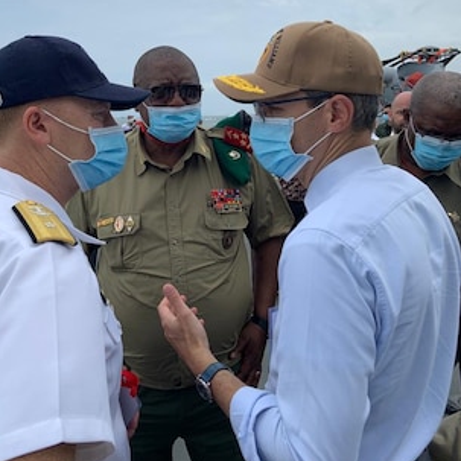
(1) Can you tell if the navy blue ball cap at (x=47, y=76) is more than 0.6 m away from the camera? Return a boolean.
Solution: True
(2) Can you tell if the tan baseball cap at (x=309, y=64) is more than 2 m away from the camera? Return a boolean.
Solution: False
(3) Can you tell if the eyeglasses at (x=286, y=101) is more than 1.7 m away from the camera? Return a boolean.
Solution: False
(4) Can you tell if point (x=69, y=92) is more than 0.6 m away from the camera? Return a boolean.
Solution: True
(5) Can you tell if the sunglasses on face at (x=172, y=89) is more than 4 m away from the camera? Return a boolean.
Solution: False
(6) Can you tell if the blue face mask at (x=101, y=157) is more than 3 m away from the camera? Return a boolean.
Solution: False
